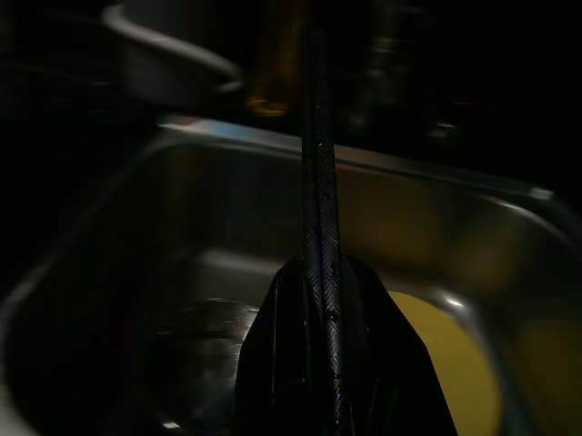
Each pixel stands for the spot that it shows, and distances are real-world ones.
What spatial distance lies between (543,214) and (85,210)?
0.478 meters

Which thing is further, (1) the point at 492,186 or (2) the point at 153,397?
(1) the point at 492,186

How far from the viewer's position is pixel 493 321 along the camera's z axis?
0.464 meters

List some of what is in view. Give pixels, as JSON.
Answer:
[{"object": "plate", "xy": [446, 355]}]

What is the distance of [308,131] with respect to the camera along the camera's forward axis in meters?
0.119

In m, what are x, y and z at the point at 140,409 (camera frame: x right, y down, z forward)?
(-0.141, 0.195, 0.348)

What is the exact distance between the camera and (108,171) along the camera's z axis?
331mm

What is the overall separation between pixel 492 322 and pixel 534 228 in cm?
13.3

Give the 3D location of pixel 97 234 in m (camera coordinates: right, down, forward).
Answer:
(-0.157, 0.024, 0.303)

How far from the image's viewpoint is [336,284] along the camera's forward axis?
84 mm

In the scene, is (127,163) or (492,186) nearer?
(127,163)

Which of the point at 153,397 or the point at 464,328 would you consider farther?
the point at 464,328

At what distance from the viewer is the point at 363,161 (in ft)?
1.437

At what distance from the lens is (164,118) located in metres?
0.420

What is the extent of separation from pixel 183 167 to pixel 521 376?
0.456 metres

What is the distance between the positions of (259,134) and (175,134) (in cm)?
9.6

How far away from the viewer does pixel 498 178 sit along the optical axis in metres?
0.461

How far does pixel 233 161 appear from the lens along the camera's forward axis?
1.407ft
